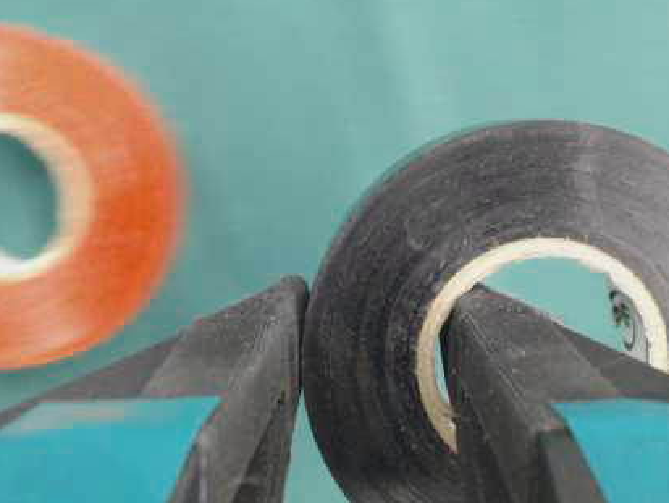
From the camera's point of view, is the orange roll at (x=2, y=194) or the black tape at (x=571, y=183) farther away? the orange roll
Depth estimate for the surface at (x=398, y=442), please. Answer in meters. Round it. approximately 0.15 meters
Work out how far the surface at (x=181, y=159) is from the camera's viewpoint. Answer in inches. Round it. approximately 10 inches
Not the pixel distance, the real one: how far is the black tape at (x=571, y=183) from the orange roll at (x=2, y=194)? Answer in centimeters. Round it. approximately 15 centimeters
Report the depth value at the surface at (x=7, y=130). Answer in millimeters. approximately 227 millimeters
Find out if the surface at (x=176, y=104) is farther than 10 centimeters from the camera yes
